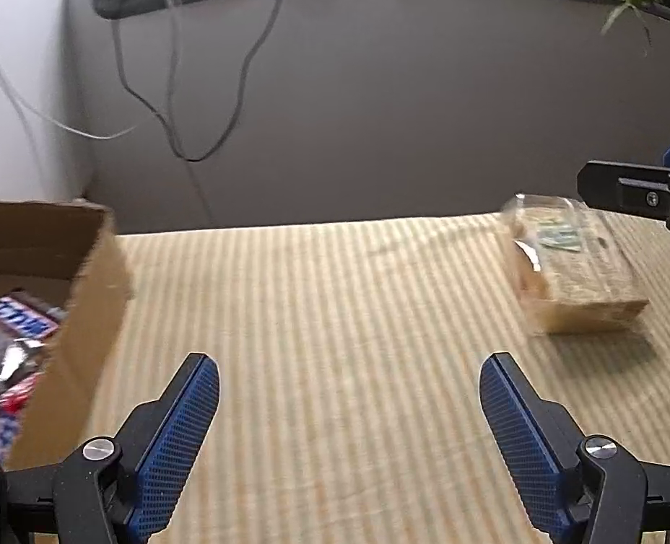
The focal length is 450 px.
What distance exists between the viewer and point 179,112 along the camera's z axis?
22.88 inches

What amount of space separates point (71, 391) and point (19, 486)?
0.476ft

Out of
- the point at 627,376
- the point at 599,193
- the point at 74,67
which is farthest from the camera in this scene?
the point at 74,67

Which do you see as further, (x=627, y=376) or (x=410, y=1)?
(x=410, y=1)

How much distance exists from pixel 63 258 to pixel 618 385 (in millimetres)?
377

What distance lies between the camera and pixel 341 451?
0.209 meters

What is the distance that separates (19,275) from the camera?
10.80 inches

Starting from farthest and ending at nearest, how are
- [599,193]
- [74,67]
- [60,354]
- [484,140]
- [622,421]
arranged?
[484,140], [74,67], [622,421], [60,354], [599,193]

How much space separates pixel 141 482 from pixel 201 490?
0.140 m

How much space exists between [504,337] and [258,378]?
15.1cm

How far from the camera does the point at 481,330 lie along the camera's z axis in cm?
26.9

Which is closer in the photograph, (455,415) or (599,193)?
(599,193)

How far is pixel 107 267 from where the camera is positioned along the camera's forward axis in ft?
0.758

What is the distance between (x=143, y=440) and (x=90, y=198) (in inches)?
27.63

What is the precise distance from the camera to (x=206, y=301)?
0.906 ft

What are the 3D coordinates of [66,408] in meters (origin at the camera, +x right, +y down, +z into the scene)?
(-0.131, 0.069, 0.182)

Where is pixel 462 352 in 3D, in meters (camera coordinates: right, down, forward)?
(0.076, 0.049, 0.256)

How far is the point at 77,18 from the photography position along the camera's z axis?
46.4 centimetres

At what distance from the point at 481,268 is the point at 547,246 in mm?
53

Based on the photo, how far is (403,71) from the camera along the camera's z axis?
1.902 ft

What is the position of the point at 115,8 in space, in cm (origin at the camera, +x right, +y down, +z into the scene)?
(-29.5, -34.2, 45.9)

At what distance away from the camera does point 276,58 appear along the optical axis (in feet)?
1.800

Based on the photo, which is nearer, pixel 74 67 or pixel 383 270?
pixel 383 270
